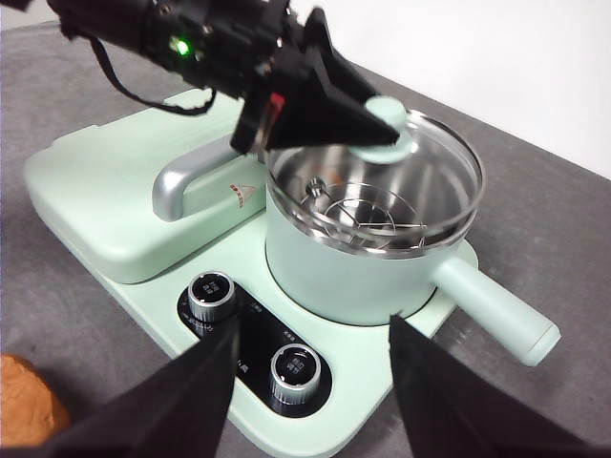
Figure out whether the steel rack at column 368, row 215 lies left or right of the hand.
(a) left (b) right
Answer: b
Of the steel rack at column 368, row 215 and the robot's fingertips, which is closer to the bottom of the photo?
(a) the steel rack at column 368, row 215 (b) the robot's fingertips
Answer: b
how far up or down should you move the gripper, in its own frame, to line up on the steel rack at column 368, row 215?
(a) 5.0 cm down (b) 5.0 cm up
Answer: a
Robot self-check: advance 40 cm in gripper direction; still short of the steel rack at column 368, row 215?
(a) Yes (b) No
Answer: b
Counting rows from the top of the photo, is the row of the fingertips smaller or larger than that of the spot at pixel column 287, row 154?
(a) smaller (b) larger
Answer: b
